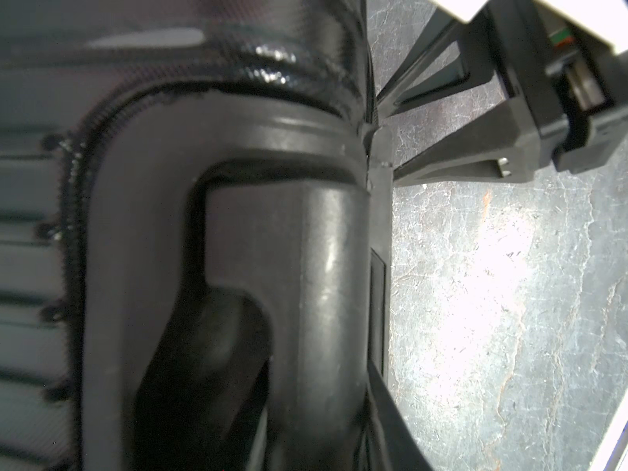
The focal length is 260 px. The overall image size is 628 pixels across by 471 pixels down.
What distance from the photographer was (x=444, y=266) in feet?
0.83

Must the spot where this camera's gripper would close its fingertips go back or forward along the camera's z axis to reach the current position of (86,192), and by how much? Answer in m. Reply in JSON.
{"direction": "back", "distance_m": 0.037}

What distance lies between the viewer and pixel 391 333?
26.4 cm

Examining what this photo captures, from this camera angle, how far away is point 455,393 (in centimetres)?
25.7

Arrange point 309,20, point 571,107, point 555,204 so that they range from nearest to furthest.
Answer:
point 309,20, point 571,107, point 555,204

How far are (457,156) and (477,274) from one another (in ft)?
0.50

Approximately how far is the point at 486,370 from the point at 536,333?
5.5 centimetres

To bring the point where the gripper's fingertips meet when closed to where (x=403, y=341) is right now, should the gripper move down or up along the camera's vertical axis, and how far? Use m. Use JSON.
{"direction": "down", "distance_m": 0.050}

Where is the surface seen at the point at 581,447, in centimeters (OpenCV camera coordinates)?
(24.2, 18.0, 24.1)

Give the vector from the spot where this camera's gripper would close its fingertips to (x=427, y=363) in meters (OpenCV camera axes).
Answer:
(0.111, 0.068, 0.164)

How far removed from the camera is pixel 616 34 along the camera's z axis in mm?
99

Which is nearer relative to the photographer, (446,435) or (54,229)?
(54,229)

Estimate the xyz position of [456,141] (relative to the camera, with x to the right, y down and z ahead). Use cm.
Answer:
(7.8, -4.8, 14.3)

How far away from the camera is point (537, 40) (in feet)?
0.38

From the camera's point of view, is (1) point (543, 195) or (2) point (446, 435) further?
(2) point (446, 435)

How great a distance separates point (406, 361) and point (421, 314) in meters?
0.05

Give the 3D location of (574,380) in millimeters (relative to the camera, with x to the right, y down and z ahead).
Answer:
(235, 123, 240)

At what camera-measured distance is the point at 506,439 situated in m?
0.25

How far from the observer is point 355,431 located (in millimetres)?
66

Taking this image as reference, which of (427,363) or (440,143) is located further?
(427,363)

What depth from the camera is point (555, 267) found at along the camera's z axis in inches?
9.40

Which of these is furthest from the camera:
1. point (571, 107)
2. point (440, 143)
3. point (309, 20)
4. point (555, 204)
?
point (555, 204)

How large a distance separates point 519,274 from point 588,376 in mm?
102

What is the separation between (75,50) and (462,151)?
156 mm

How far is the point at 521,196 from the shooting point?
241 mm

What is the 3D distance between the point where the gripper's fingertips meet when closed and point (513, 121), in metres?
0.14

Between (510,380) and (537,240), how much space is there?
0.13m
